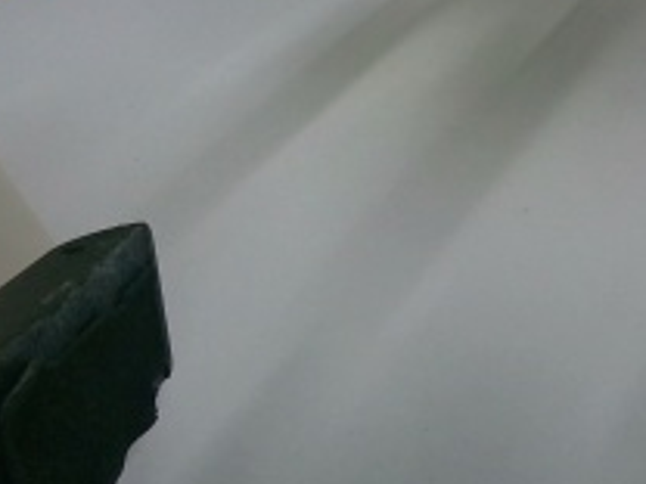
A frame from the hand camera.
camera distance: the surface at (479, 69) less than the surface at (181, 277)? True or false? false
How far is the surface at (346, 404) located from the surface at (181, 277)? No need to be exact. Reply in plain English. I get 3 in.
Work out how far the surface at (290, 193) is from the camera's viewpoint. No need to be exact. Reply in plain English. Approximately 9 in.
